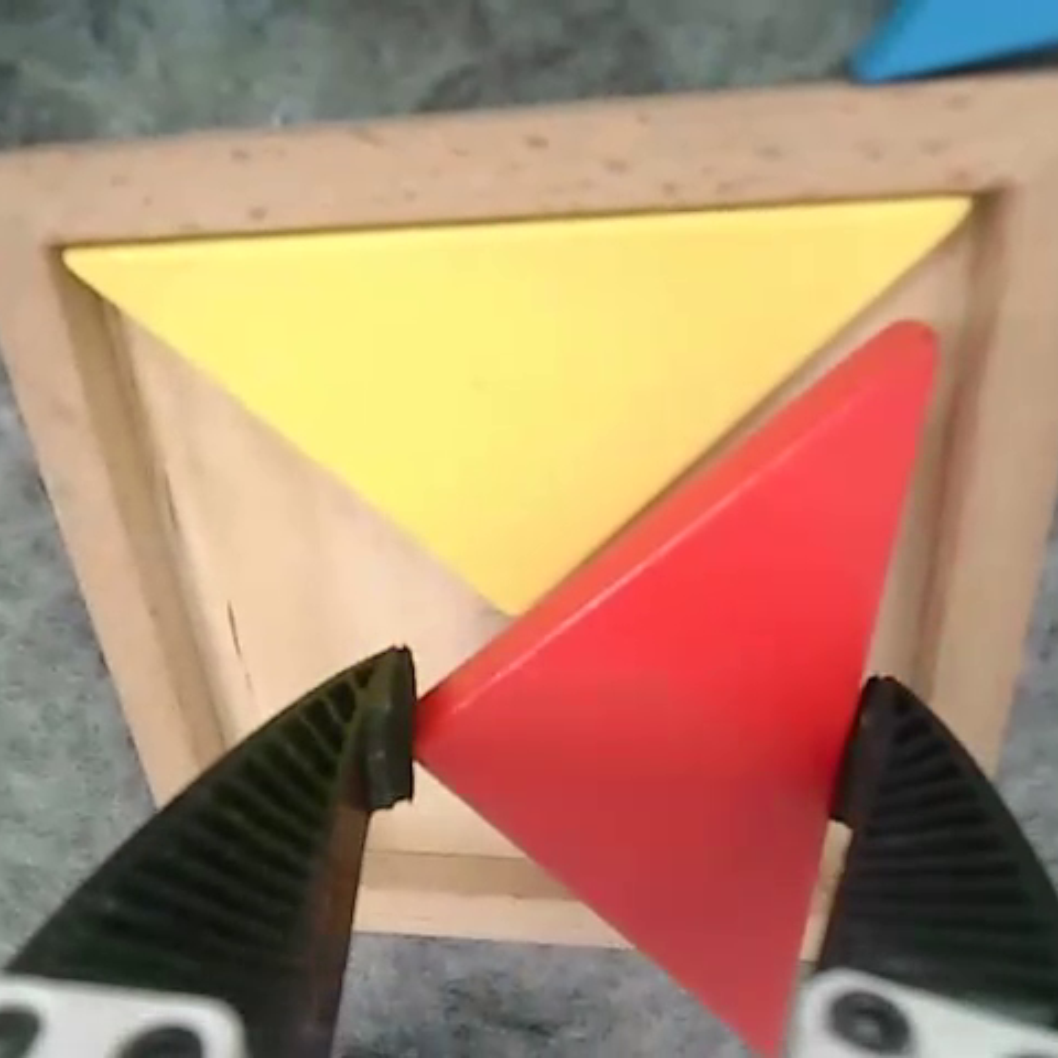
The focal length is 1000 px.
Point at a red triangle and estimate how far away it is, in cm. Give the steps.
Pixel: (668, 814)
Opposite edges: (522, 617), (857, 694)
Span in the image = √((857 − 522)² + (694 − 617)²) = 344 px
True span ≈ 4.1 cm
Depth = focal length × true span ÷ span in the image = 1000 × 4.1 ÷ 344 = 11.9 cm
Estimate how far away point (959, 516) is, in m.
0.14
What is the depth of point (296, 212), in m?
0.13
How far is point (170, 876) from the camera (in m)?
0.09
